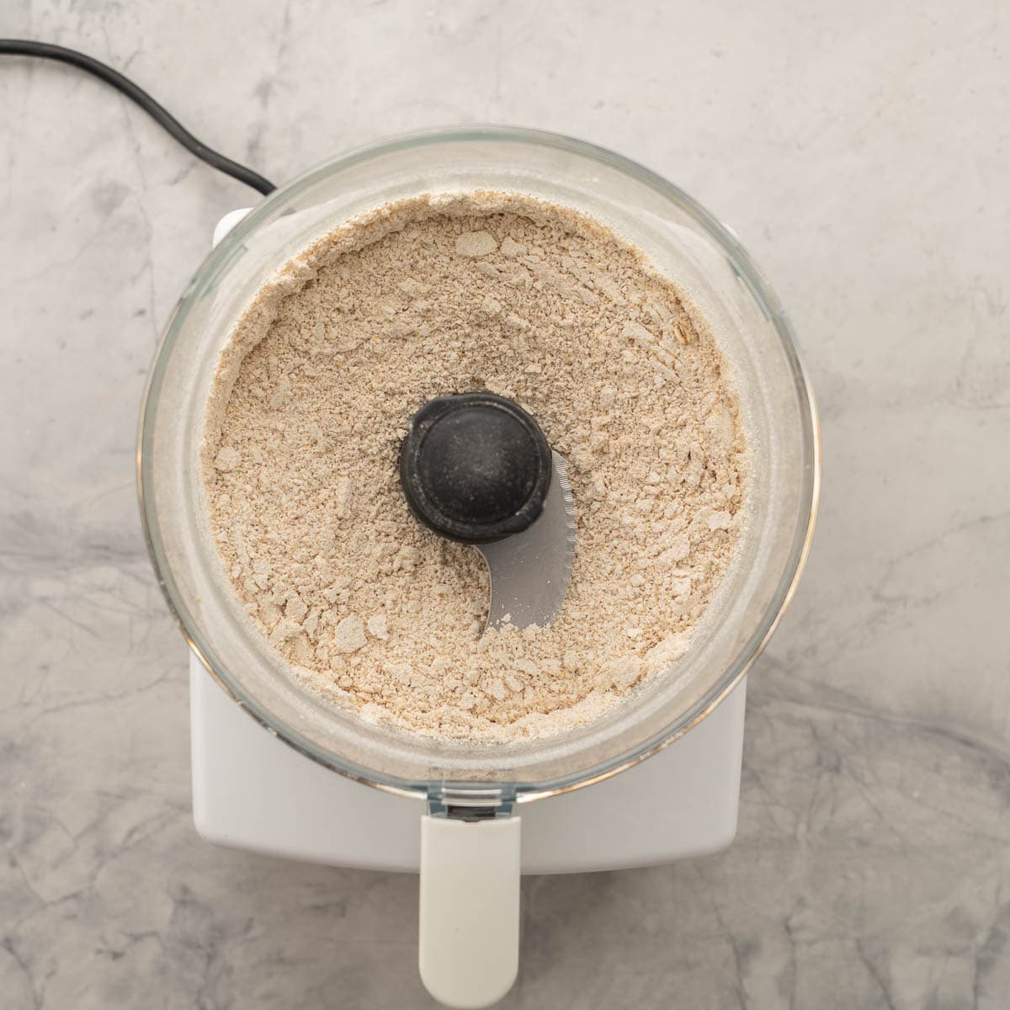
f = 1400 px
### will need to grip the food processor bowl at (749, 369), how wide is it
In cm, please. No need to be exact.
about 21 cm

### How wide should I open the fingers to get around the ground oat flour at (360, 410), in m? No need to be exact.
about 0.18 m

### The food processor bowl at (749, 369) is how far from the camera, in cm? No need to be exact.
about 45 cm

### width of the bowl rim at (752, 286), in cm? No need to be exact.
about 21 cm

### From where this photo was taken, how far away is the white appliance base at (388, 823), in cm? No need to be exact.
about 47 cm

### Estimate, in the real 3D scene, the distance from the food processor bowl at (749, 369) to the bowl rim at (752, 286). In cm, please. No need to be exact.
about 3 cm

